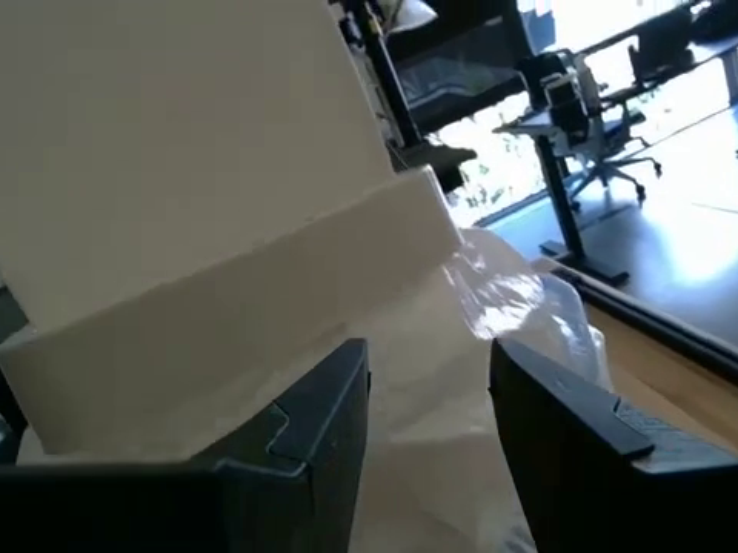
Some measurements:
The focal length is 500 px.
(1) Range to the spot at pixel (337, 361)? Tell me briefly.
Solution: That's 0.09 m.
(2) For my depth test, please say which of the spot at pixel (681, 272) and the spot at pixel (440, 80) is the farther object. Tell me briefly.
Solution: I think the spot at pixel (440, 80).
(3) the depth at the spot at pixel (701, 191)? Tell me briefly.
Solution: I'd say 2.82 m.
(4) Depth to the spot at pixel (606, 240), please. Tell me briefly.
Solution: Approximately 2.79 m.
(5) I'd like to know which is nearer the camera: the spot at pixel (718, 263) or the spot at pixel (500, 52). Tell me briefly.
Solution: That's the spot at pixel (718, 263).
